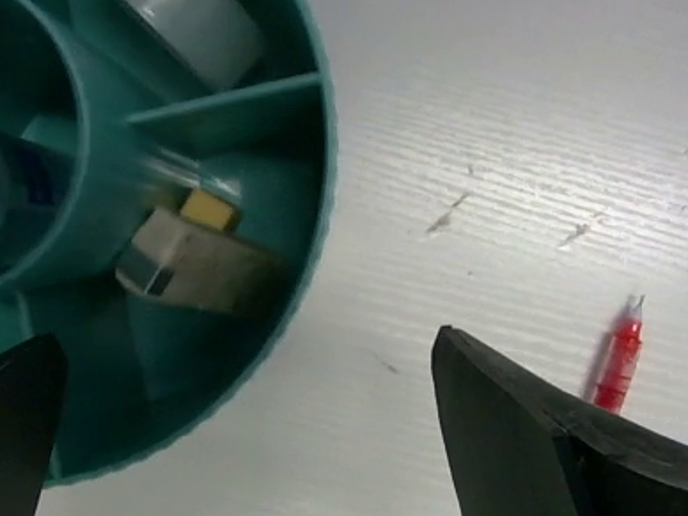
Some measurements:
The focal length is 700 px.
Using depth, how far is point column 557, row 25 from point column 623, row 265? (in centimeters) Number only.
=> 8.0
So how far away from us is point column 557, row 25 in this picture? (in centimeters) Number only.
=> 23.3
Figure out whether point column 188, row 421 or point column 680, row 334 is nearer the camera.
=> point column 188, row 421
